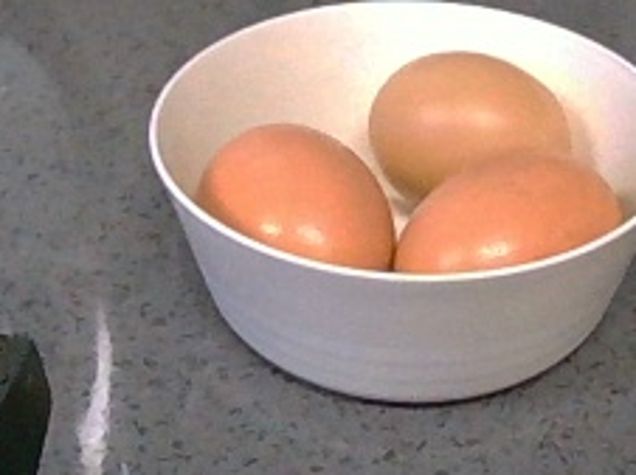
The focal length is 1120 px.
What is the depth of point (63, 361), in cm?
25.0
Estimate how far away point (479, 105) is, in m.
0.271
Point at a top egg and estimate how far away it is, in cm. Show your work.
Location: (454, 108)
Edge pixels: (369, 142), (547, 89)
Apparent span = √((547 - 369)² + (142 - 89)²) = 186 px
Physical span ≈ 4.7 cm
Distance = focal length × physical span / apparent span = 1120 × 4.7 / 186 = 28.3 cm
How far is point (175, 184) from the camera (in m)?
0.227
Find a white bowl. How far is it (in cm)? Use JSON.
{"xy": [367, 333], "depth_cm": 21.7}
